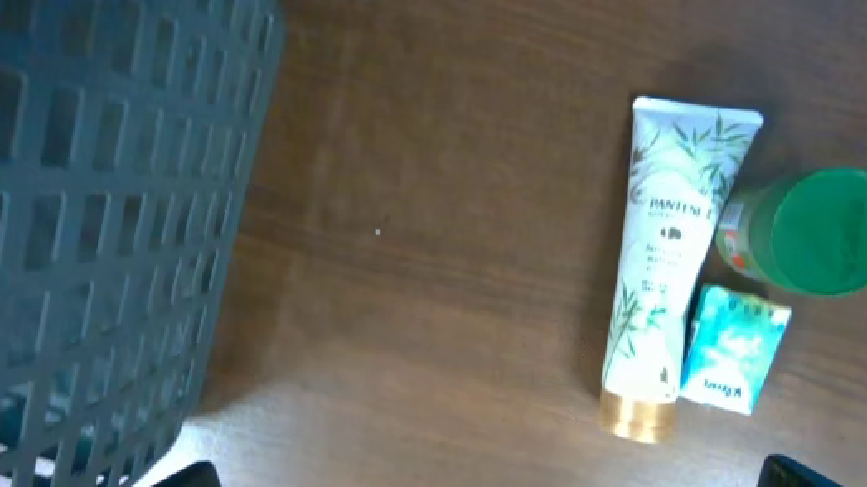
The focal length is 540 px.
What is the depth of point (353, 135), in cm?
35.9
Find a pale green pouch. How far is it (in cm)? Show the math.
Pixel: (741, 323)
Endpoints: (718, 406), (748, 295)
Size in the image = √((748 − 718)² + (406 − 295)²) = 115 px
Actual size ≈ 7.4 cm
Distance from the camera = focal length × actual size ÷ size in the image = 540 × 7.4 ÷ 115 = 34.7 cm
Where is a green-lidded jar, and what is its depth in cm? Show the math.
Pixel: (808, 229)
Endpoints: (808, 174), (808, 294)
Size in the image = 294 − 174 = 120 px
Actual size ≈ 6.1 cm
Distance from the camera = focal length × actual size ÷ size in the image = 540 × 6.1 ÷ 120 = 27.4 cm
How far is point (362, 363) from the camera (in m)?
0.383
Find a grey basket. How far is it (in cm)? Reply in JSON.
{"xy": [118, 85], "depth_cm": 19.6}
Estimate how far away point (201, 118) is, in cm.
26.3
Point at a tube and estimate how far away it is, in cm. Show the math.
Pixel: (693, 139)
Endpoints: (653, 441), (698, 106)
Size in the image = √((698 − 653)² + (441 − 106)²) = 338 px
Actual size ≈ 21.0 cm
Distance from the camera = focal length × actual size ÷ size in the image = 540 × 21.0 ÷ 338 = 33.6 cm
